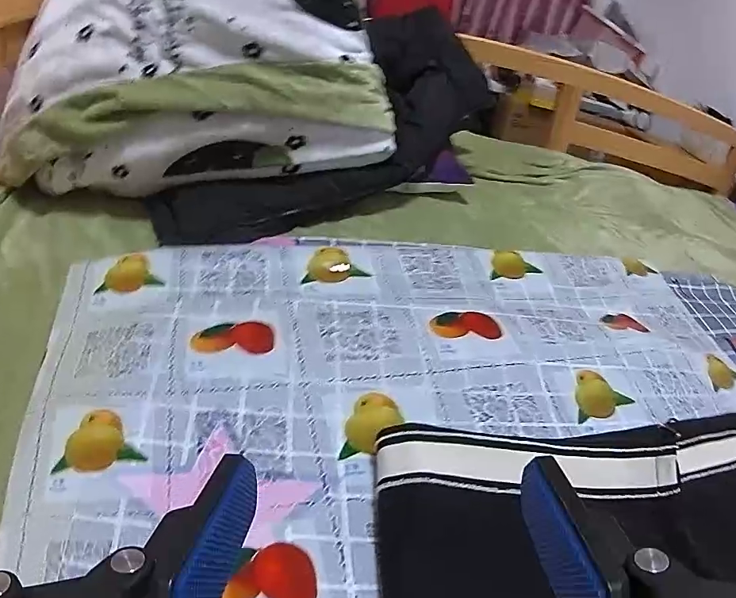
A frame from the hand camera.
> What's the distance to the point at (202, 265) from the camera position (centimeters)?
The photo places the point at (202, 265) at a depth of 55.8 cm.
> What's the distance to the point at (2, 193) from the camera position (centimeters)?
The photo places the point at (2, 193) at a depth of 62.9 cm.
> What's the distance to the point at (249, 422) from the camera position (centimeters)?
The photo places the point at (249, 422) at a depth of 39.5 cm.
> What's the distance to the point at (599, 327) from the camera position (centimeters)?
The photo places the point at (599, 327) at a depth of 57.2 cm.
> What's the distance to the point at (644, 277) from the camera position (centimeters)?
The photo places the point at (644, 277) at a depth of 69.2 cm.
